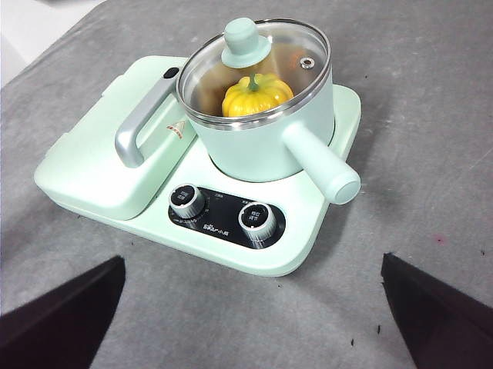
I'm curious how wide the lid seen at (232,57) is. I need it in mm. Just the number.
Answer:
96
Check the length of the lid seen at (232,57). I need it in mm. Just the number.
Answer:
156
